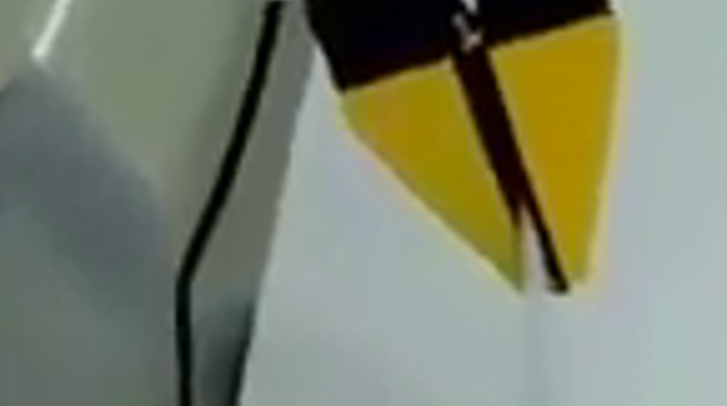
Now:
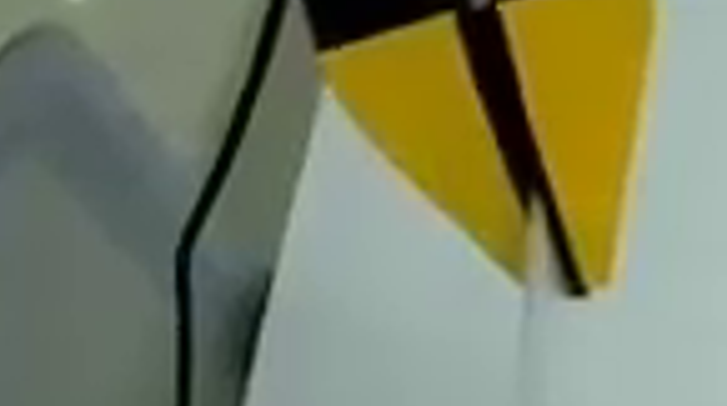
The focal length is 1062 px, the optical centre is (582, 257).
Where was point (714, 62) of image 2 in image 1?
[673, 90]
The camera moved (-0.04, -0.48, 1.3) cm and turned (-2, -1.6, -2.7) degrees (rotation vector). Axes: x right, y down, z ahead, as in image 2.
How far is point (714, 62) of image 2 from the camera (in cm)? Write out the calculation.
Match in image 1: (673, 90)
Lens distortion: small
With the camera's turn undone = (673, 90) rotated by (2, 1.6, 2.7) degrees = (712, 56)
Parallax in y = 56 − 62 = -6 px, too small to triangulate
Depth ≈ 58.7 cm
